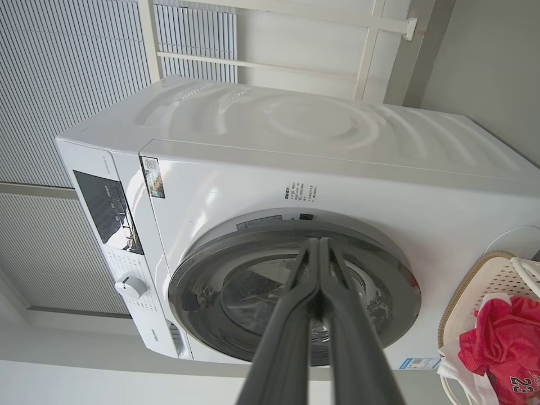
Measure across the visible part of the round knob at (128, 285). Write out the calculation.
Physical span ≈ 5.2 cm
Edges: (117, 280), (143, 293)
Span in pixels = sqrt((143 - 117)^2 + (293 - 280)^2) = 29 px
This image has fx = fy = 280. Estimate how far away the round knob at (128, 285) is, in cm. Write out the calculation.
Distance = focal length * physical span / span in pixels = 280 * 5.2 / 29 = 50.2 cm
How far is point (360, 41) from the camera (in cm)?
110.9
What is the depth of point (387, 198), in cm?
41.5
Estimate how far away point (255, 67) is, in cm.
117.9
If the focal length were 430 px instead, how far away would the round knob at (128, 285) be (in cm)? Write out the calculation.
Distance = focal length * physical span / span in pixels = 430 * 5.2 / 29 = 77.1 cm
